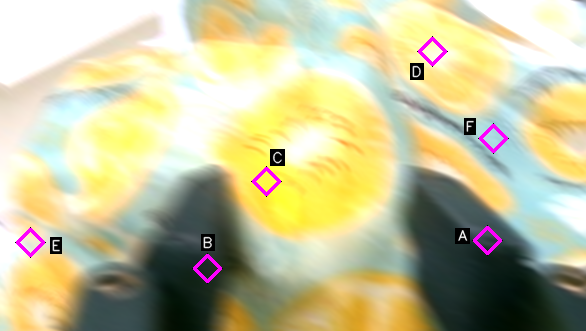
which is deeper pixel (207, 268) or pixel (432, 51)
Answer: Pixel (432, 51)
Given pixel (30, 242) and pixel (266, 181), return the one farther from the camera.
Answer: Pixel (30, 242)
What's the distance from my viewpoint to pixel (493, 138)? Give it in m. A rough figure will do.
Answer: 0.16 m
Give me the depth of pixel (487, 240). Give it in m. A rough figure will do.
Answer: 0.07 m
